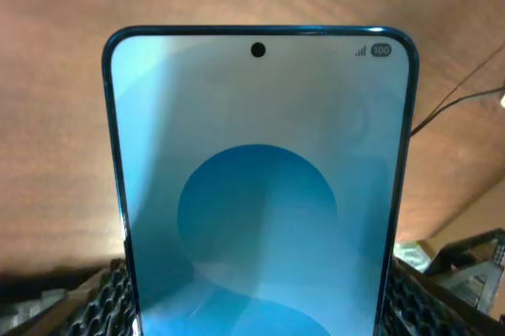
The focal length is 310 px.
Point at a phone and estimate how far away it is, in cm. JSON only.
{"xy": [261, 110], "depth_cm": 7.5}
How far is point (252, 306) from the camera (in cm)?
9.0
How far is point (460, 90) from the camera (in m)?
0.40
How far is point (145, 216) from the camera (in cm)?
8.3
